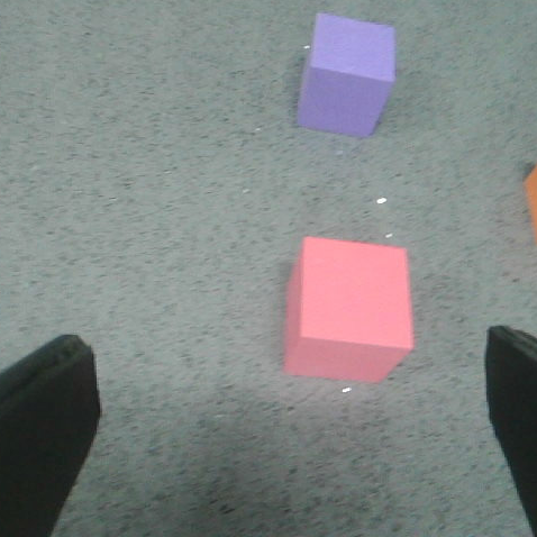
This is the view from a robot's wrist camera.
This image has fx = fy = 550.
Query: Width of the purple cube at x=349, y=71 greater than 10 cm? Format: JSON
Result: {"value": false}
Query: Order the red-pink cube at x=349, y=322 and the purple cube at x=349, y=71 by distance to the camera: which is closest? Format: JSON
Result: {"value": "red-pink cube"}
